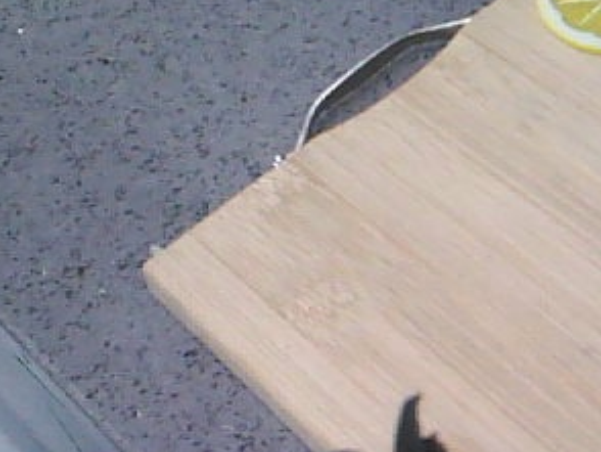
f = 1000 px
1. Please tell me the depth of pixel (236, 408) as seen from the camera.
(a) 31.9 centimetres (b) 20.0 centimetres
(a)
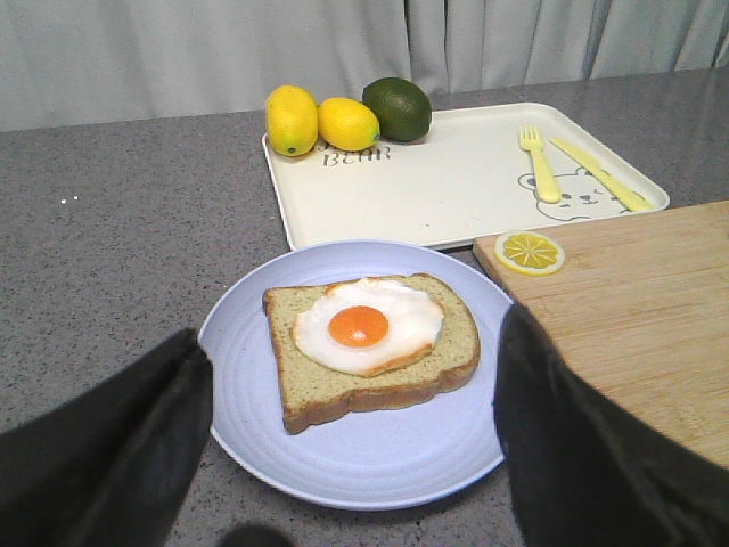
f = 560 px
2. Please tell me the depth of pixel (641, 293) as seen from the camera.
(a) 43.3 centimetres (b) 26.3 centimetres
(a)
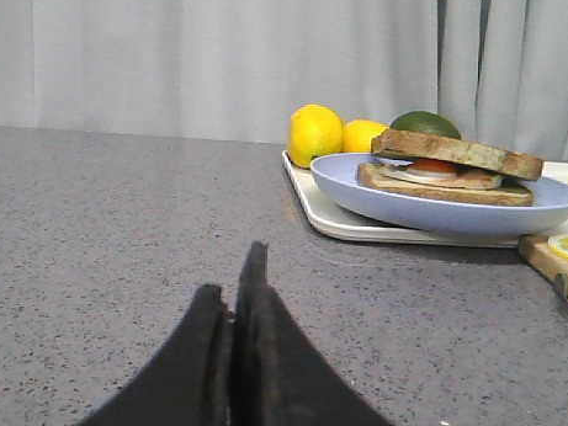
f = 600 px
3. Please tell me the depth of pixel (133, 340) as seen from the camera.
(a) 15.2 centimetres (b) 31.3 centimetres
(b)
